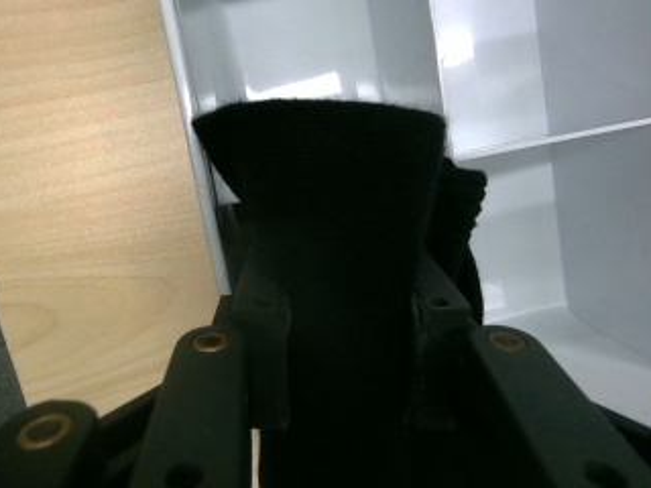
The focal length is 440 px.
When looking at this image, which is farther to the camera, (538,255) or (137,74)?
(538,255)

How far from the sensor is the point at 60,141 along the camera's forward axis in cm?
15.5

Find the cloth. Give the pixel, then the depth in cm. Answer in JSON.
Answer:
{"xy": [326, 173], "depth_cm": 7.5}

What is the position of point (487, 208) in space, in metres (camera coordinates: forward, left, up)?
(0.176, -0.062, 0.014)

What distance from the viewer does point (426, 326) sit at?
0.08 meters

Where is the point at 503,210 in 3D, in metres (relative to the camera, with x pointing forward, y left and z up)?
(0.177, -0.068, 0.013)

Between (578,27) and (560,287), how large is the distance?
0.09 m

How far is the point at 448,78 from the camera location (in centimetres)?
16.9

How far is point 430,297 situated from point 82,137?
14.0cm

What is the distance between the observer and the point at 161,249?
0.17m

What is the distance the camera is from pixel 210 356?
0.218 ft

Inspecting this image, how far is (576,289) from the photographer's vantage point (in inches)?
6.85

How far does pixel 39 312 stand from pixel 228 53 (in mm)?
122

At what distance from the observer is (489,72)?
0.17 metres

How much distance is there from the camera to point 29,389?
0.549 feet

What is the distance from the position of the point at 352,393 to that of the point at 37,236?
0.458 ft

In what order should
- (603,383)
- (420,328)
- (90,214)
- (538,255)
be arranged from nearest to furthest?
(420,328), (603,383), (90,214), (538,255)
